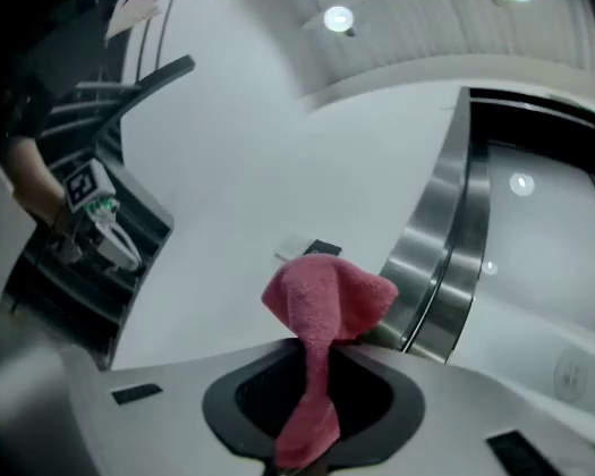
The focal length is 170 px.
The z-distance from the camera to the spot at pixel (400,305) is 193 mm.
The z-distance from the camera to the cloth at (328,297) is 104 mm.
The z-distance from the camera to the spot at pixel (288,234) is 482 mm.
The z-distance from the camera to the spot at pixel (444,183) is 280 mm.
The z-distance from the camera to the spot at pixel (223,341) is 347 mm.
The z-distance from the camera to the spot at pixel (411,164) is 396 mm.
